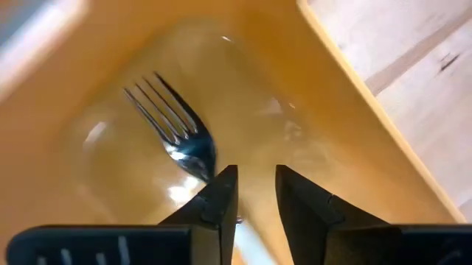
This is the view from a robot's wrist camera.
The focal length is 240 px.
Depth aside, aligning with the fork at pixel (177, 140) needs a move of 4 cm to the left and 1 cm up.
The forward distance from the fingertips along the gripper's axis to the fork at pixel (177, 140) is 2 cm.
